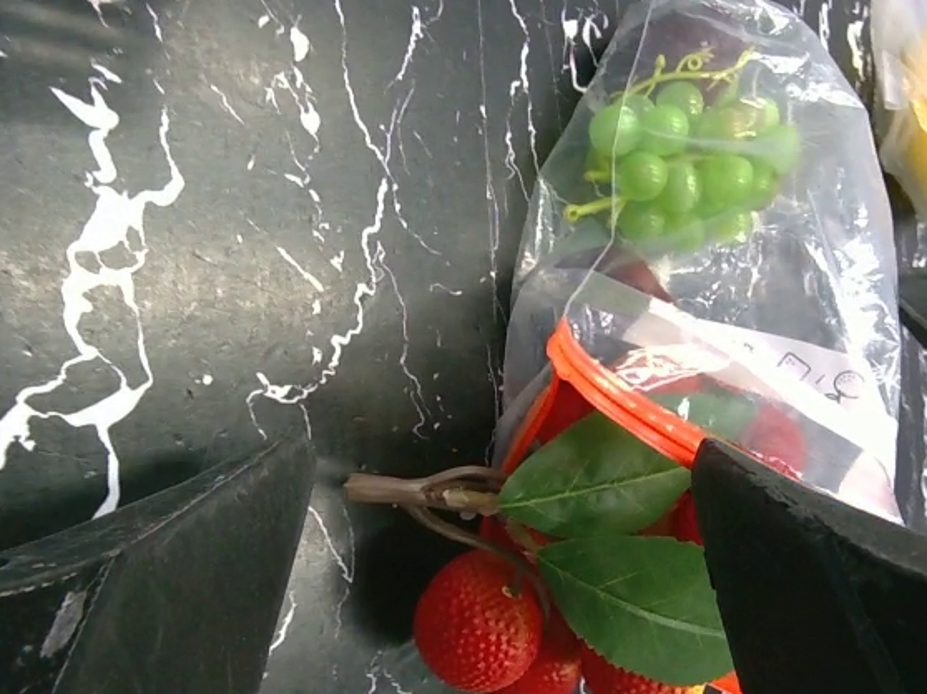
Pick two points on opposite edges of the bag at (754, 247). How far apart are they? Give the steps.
Actual size ~ 13.3 cm
Edges: (528, 218), (894, 265)
Size in the image = sqrt((894 - 528)**2 + (265 - 218)**2) = 369 px
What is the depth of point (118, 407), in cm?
15.8
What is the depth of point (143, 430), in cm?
16.2
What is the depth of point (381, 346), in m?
0.207
